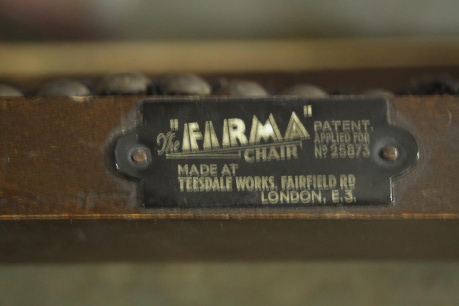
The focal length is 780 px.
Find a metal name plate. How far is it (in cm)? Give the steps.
Position in the image: (266, 152)
Endpoints: (114, 152), (415, 152)
Size in pixels = 415 − 114 = 301 px
True size ≈ 5.1 cm
Distance from the camera = focal length × true size / size in pixels = 780 × 5.1 / 301 = 13.2 cm
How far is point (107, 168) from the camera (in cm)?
13.3
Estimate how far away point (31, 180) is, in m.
0.132
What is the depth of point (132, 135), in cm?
13.3
